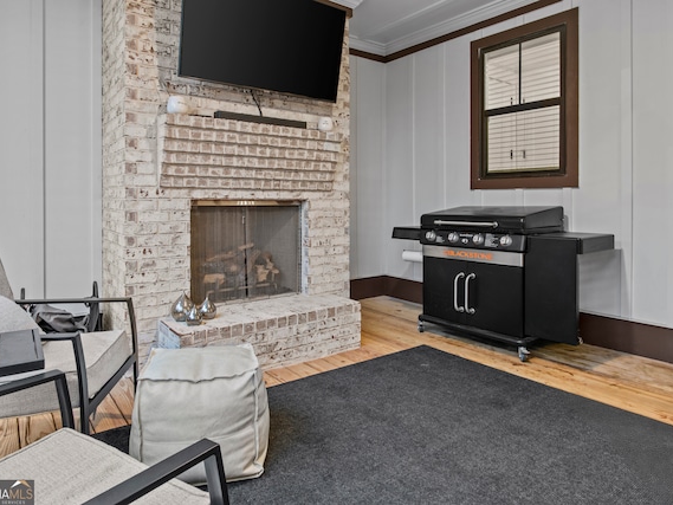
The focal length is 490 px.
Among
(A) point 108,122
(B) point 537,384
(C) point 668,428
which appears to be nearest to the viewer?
(C) point 668,428

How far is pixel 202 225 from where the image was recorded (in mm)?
3497

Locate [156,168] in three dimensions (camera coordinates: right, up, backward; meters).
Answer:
(-1.15, 0.54, -3.15)

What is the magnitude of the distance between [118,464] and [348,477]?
94 cm

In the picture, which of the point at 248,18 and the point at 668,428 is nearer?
the point at 668,428

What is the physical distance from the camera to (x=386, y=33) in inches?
196

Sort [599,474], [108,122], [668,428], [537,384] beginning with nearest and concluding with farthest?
[599,474]
[668,428]
[537,384]
[108,122]

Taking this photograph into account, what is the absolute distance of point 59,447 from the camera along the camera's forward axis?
1312mm

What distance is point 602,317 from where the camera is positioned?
3660 millimetres

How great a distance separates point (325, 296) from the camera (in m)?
3.93

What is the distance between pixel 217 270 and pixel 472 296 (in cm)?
191

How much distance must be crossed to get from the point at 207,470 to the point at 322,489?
873 mm

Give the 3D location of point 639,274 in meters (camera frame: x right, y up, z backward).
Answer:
(2.12, -0.16, -3.43)

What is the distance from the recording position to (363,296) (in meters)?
5.41

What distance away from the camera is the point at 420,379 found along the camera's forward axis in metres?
2.96

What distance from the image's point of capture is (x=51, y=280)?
342cm

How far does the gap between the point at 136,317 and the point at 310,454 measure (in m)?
1.63

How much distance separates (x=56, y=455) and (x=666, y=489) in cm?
204

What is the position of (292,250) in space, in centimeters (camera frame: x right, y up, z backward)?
(-35, 2, -397)

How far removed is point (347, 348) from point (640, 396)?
184 cm

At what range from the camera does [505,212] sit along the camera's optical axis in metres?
3.62

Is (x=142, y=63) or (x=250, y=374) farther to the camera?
(x=142, y=63)
